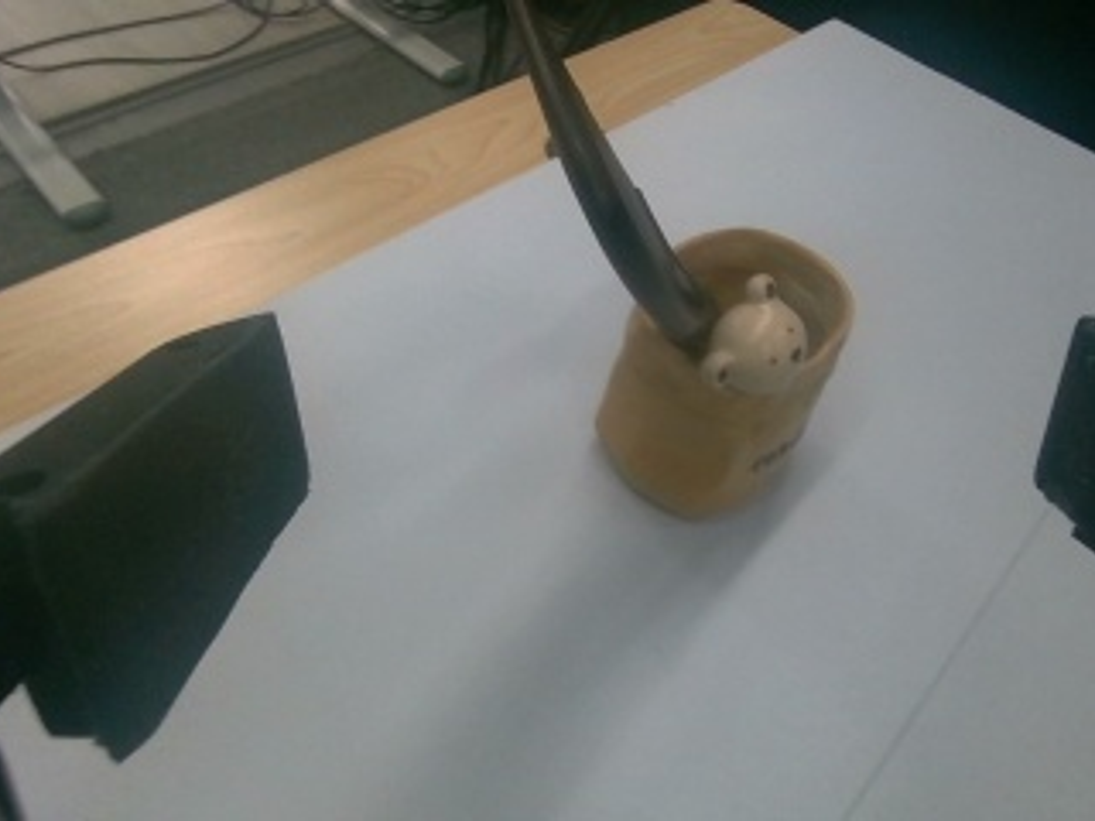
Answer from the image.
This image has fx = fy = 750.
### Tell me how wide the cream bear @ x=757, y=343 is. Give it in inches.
1.0 inches

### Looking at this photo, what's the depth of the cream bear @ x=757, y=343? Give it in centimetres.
20.7 centimetres

